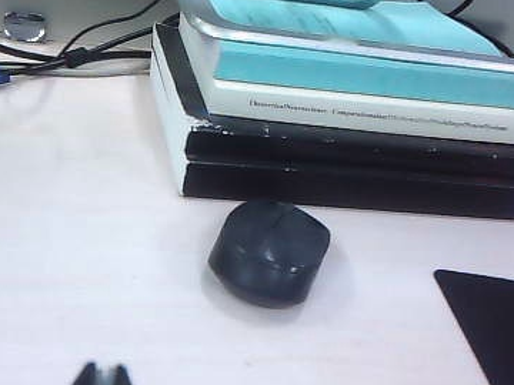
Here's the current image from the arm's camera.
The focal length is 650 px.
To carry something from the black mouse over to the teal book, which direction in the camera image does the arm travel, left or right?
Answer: right
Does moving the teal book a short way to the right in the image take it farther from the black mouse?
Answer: yes
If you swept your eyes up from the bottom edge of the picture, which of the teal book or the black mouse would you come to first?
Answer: the black mouse
